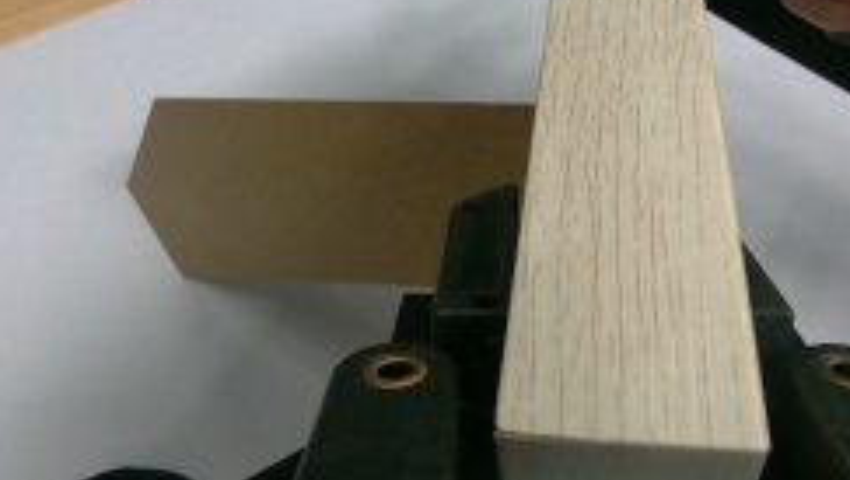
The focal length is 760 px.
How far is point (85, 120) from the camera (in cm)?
29.5
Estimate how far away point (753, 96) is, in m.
0.47
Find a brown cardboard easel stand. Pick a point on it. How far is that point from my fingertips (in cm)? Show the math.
Where the fingertips would meet: pixel (576, 271), depth ≈ 11.2 cm
Brown cardboard easel stand: pixel (323, 187), depth ≈ 23.1 cm
Ahead = object depth - fingertip depth = 23.1 - 11.2 = 11.9 cm
Right of the fingertips ≈ -6.6 cm
Down from the fingertips ≈ -1.9 cm
Straight-line distance = sqrt(ahead^2 + right^2 + down^2) = sqrt(11.9^2 + (-6.6)^2 + (-1.9)^2) = 13.7 cm
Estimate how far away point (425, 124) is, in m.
0.22
